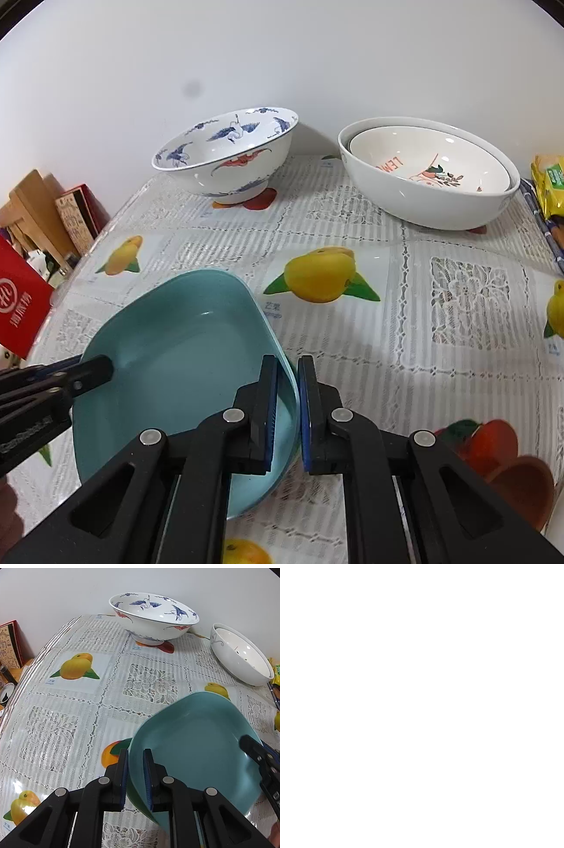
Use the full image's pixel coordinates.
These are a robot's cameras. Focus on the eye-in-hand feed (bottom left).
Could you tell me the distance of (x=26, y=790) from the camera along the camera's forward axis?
0.11 m

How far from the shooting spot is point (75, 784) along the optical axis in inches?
5.25

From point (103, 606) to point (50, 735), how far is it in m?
0.36

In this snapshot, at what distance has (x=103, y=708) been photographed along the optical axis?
7.33 inches

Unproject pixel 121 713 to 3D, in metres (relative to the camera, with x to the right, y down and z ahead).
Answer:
(-0.025, 0.007, 0.186)

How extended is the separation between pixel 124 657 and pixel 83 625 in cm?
17.2

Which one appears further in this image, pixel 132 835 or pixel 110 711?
pixel 110 711

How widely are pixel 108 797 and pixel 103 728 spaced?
0.11m

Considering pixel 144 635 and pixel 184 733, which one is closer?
pixel 184 733

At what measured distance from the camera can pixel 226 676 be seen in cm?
27.1

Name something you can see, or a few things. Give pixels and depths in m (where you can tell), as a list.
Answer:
- teal dish (197,739): 0.144 m
- patterned book (7,647)
- lace-pattern tablecloth (68,718)

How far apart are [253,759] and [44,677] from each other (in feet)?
1.06

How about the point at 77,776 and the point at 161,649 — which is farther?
the point at 161,649

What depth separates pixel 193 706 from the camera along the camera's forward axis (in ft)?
0.49

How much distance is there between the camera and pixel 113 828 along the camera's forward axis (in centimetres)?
11.4

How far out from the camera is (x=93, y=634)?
0.27 m

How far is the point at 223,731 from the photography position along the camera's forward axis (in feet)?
0.48

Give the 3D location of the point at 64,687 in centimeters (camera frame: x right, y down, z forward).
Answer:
(-11.6, -3.4, 19.5)
